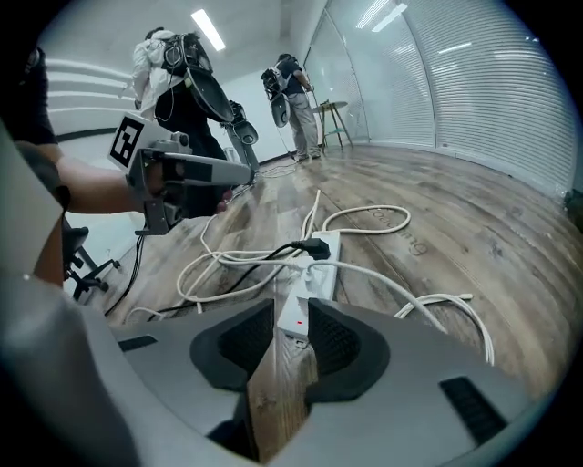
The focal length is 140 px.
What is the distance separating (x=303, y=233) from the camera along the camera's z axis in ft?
1.148

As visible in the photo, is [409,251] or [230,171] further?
[409,251]

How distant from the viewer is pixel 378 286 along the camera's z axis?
17.6 centimetres

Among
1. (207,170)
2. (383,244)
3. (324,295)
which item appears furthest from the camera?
(383,244)

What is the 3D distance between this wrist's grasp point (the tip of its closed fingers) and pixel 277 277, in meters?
0.158

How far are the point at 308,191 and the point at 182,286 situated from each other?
1.964 ft

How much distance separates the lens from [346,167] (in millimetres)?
858

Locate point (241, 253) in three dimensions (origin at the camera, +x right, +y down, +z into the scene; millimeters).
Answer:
(-130, 62, 350)

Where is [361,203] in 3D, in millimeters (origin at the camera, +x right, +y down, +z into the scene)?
(220, -81, 397)

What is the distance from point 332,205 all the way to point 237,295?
0.376m

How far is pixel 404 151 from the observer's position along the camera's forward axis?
0.957 meters

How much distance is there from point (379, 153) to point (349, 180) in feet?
2.718

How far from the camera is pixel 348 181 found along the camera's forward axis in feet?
1.960

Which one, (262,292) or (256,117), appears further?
(256,117)

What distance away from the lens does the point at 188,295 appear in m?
0.256

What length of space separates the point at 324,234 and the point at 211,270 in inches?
11.87

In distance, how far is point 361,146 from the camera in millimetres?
1797

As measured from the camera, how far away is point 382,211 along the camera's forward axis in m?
0.332

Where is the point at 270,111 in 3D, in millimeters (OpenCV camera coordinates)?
(-544, -3098, 2934)

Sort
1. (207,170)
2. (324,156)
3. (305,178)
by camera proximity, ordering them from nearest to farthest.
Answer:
(207,170) → (305,178) → (324,156)

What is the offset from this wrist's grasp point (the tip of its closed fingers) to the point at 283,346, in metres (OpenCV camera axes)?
(-0.003, 0.104, 0.046)

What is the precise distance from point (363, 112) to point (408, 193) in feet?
6.762

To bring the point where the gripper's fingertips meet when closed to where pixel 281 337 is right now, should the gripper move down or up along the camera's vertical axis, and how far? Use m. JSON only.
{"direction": "down", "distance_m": 0.099}

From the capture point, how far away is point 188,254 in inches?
17.43

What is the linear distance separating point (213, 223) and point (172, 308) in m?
0.492

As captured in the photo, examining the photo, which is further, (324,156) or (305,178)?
(324,156)

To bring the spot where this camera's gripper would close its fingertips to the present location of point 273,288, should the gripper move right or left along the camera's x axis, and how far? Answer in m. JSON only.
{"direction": "left", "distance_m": 0.024}
